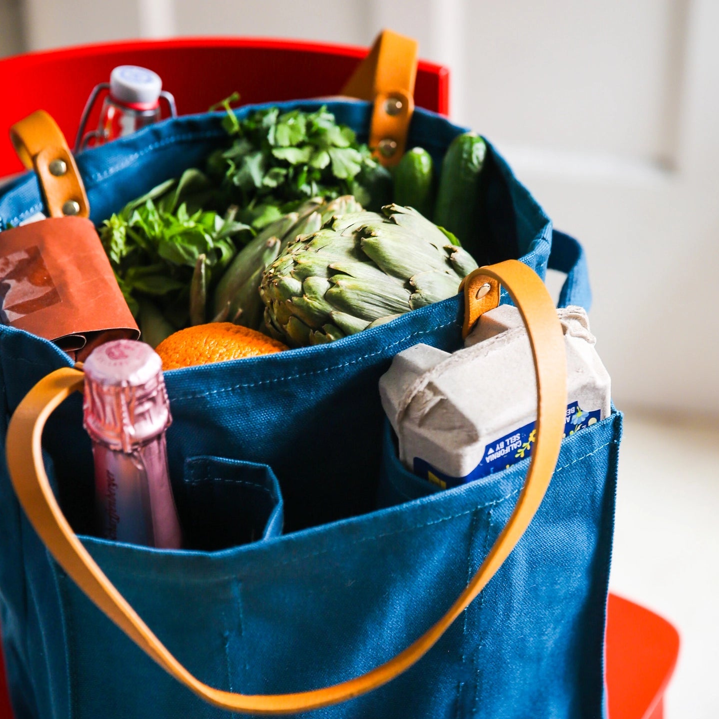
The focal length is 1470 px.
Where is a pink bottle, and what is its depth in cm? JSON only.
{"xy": [130, 444], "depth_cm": 72.5}
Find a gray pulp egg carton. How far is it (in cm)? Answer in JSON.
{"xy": [486, 396], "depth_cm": 76.6}
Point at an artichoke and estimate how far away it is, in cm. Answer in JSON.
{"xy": [360, 275], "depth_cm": 87.3}
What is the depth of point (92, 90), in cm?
120.4
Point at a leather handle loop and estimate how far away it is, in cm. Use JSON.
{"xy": [408, 658], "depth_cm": 74.6}
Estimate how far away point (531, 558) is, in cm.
81.4
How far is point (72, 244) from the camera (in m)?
0.896
